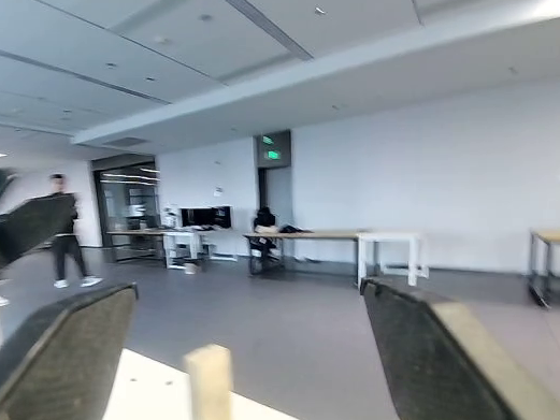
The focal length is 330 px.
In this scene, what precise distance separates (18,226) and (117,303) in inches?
7.72

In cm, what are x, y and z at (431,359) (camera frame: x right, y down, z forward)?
(3.1, 3.0, 6.5)

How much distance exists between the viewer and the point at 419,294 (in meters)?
0.073

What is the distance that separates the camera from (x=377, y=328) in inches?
3.45

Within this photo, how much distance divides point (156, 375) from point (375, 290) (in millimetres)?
608

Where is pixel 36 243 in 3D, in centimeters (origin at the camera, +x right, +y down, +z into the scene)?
(-17.9, 2.4, 22.7)

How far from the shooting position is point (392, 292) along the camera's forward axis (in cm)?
8.0

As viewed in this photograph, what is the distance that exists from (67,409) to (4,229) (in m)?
0.213

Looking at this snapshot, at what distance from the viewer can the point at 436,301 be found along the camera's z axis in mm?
69

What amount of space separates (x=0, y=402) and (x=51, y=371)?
0.010 metres

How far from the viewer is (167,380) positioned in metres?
0.545

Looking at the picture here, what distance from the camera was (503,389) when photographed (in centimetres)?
5.2

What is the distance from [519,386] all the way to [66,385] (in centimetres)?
8.3

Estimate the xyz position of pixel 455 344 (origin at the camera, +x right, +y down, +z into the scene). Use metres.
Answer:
(0.033, 0.025, 0.060)

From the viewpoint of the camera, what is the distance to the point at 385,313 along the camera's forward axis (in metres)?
0.083

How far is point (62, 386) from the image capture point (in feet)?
0.190

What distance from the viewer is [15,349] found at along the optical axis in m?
0.055
